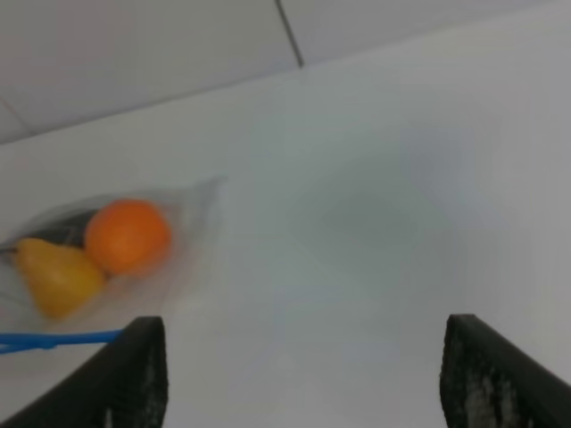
What side-to-side motion aligns the claw with the bag near x=98, y=259? 6.7 in to the left
Distance from the jaw tips to the bag near x=98, y=259 along the approach axis? 13.3 in
